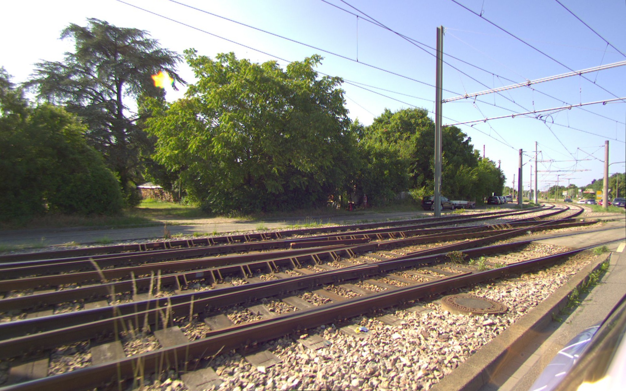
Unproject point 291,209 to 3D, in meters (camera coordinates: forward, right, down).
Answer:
(21.73, -1.17, 1.14)

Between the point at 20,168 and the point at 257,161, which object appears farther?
the point at 257,161

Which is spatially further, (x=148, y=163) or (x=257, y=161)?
(x=148, y=163)

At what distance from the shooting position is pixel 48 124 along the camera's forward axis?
13.1 m

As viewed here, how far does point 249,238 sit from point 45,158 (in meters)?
9.26

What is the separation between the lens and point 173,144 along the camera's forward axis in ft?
61.5

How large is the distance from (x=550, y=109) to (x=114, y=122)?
28.3m

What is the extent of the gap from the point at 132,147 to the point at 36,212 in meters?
13.1

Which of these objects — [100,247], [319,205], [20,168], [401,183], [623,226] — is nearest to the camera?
[100,247]

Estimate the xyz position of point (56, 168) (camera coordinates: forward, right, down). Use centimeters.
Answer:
(1346, -1048, -93)

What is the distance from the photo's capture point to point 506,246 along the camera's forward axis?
942cm

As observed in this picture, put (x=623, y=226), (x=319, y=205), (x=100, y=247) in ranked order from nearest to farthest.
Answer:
(x=100, y=247) < (x=623, y=226) < (x=319, y=205)

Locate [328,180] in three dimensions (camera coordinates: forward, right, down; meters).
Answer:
(21.92, 1.33, -0.72)

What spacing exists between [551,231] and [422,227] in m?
5.16

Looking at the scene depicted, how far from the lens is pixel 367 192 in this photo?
1213 inches

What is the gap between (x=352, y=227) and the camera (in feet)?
45.1

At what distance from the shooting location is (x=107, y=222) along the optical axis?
14226mm

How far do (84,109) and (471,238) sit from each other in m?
26.0

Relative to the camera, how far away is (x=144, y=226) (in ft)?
47.7

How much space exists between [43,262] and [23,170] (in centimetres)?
780

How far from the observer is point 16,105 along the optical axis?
504 inches

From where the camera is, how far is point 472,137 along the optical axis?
1707 inches

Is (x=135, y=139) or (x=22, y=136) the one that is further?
(x=135, y=139)
